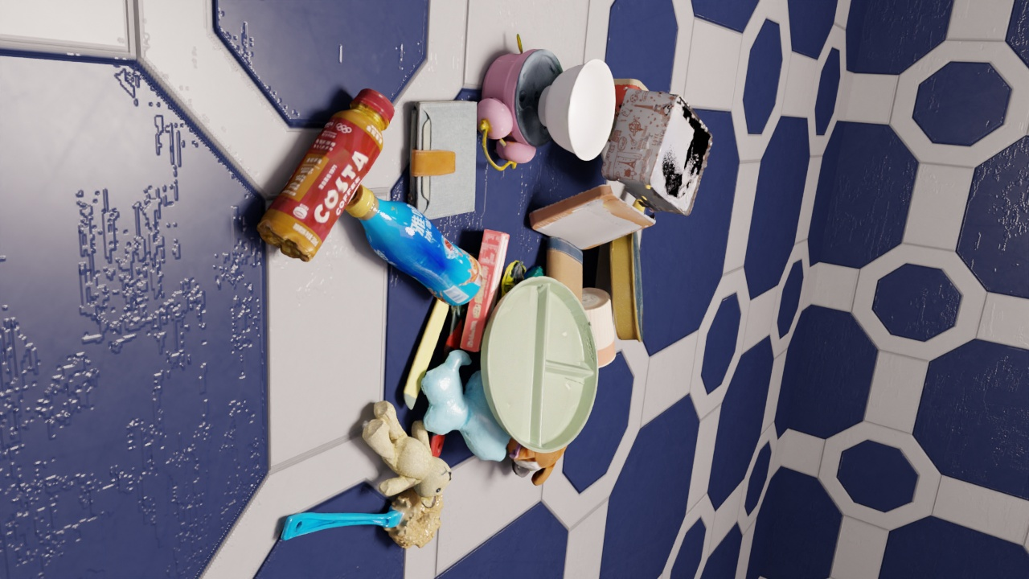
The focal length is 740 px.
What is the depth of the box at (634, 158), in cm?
105.1
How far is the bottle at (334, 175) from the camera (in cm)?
69.4
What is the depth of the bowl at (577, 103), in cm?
89.9
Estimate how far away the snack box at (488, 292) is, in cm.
94.4
